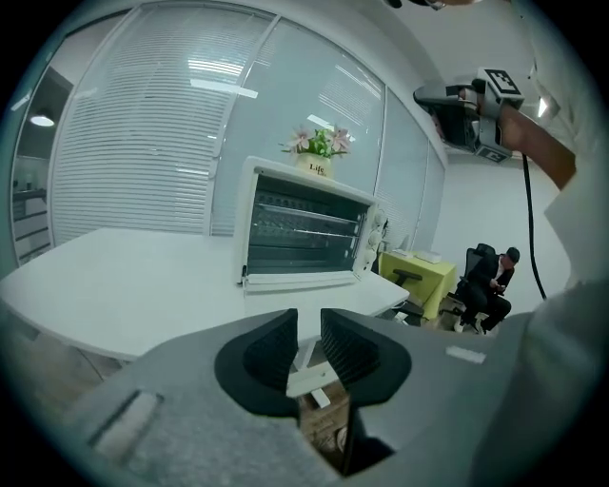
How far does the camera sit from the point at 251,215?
10.55 inches

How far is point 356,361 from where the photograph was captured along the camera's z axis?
0.211 ft

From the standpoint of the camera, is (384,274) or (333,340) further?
(384,274)

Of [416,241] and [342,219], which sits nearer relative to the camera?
[342,219]

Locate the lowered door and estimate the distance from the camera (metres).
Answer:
[305,281], 0.347 metres

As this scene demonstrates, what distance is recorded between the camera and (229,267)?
1.259ft

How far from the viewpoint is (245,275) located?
0.293m

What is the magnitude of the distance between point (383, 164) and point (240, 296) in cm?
136.2

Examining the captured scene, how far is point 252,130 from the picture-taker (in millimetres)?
580

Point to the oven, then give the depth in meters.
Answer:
(307, 228), 0.371 meters

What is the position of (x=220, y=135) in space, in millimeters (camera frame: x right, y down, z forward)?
(-395, -490, 519)

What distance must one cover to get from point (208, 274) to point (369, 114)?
1433 mm

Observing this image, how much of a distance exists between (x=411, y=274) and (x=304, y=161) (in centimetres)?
119.0

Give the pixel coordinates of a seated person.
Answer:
(489, 284)

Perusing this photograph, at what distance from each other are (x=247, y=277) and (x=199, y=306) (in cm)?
11.5

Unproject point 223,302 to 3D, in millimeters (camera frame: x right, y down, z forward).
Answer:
(-158, 119, 241)

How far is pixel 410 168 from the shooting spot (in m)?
1.283

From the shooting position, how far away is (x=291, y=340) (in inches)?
3.70

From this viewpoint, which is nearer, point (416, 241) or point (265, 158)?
point (265, 158)

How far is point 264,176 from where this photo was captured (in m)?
0.259
